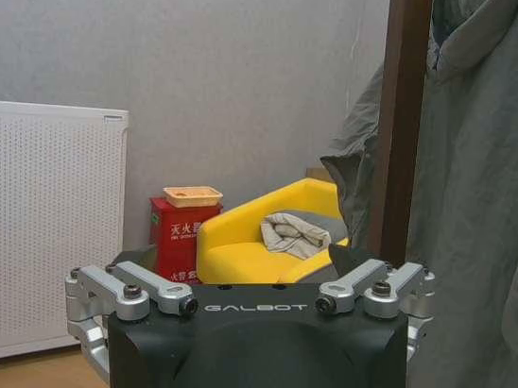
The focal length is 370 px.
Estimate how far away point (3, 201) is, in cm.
116.9
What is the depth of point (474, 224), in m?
0.323
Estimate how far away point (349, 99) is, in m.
2.352
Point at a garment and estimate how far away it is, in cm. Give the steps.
Pixel: (302, 234)
Endpoints: (297, 256), (307, 212)
Span in pixels = √((307 − 297)² + (256 − 212)²) = 45 px
True span ≈ 18.8 cm
Depth = focal length × true span / span in pixels = 370 × 18.8 / 45 = 154.6 cm
